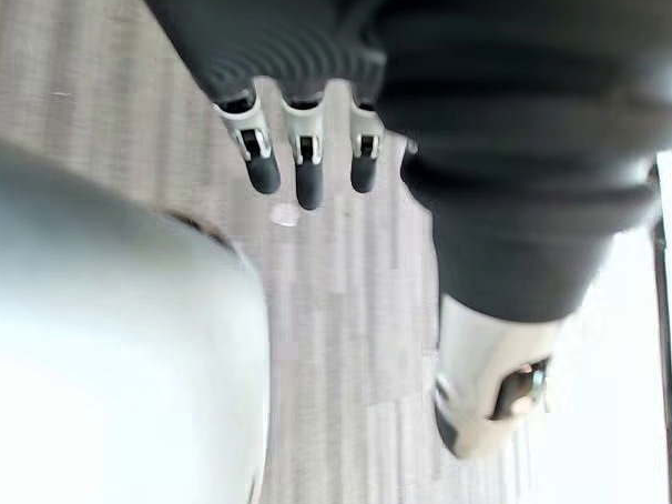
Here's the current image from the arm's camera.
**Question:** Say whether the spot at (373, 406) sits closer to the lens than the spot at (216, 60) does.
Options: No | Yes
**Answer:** No

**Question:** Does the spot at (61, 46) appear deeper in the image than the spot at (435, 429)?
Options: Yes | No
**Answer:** No

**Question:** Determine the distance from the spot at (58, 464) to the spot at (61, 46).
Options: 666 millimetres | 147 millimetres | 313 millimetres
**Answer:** 666 millimetres

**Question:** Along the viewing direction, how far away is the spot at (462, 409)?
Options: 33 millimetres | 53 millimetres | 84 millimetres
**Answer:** 84 millimetres

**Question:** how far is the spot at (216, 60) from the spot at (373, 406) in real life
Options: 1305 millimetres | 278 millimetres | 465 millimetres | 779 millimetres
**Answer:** 779 millimetres

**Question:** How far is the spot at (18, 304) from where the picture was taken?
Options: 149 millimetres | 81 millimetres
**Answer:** 81 millimetres

